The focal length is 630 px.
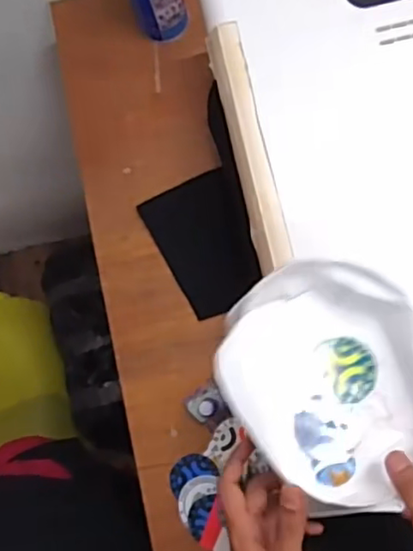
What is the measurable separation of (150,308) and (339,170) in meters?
0.29

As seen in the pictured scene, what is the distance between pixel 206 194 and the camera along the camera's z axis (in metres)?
0.83

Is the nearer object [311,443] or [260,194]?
[311,443]

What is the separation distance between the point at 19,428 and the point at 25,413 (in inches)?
1.35

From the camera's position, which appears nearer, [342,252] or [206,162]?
[342,252]

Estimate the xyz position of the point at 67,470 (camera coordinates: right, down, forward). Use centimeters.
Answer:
(-20.9, 29.6, 94.5)

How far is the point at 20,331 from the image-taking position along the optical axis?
4.768 feet

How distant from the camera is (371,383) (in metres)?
0.50

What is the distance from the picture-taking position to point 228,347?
0.48 m

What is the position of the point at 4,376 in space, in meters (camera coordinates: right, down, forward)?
(-0.442, 0.229, 1.437)

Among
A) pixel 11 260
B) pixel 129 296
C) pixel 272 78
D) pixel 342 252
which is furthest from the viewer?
pixel 11 260

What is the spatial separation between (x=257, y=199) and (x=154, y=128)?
284mm

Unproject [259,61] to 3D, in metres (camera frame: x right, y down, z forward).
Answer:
(0.056, -0.212, 0.662)

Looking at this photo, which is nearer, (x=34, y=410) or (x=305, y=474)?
(x=305, y=474)

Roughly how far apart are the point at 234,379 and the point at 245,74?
338 millimetres

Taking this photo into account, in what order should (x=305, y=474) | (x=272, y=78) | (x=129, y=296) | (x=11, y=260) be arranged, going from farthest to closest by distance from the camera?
(x=11, y=260)
(x=129, y=296)
(x=272, y=78)
(x=305, y=474)

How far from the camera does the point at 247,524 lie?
458 mm

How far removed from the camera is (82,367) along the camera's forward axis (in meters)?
1.33

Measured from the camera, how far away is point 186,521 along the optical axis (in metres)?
0.69

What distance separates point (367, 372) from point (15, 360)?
43.10 inches

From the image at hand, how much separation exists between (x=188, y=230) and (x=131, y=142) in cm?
13.7

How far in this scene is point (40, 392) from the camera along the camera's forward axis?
4.767ft

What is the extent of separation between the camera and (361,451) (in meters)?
0.49
